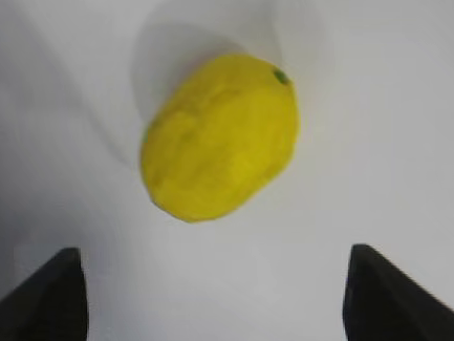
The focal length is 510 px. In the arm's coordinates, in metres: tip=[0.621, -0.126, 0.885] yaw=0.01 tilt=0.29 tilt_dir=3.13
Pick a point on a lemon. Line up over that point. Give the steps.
Lemon: at (221, 137)
Going straight down, the gripper lands at: (257, 185)
Error right in the picture ≈ -0.012 m
Error up in the picture ≈ 0.016 m
Picture right, in the arm's axes = (cos(yaw), sin(yaw)) = (cos(0.01), sin(0.01)) = (1.000, 0.010)
Picture up, in the arm's axes = (-sin(yaw), cos(yaw)) = (-0.010, 1.000)
Move = error right × picture right + error up × picture up = -0.012 × (1.000, 0.010) + 0.016 × (-0.010, 1.000) = (-0.012, 0.016) m
Target = tip + move = (0.621, -0.126) + (-0.012, 0.016) = (0.609, -0.110) m
Length of the move = √((-0.012)² + 0.016²) = 0.02000 m
Lined up already (within 0.02 m)? 0.02000 ≥ 0.02, so no
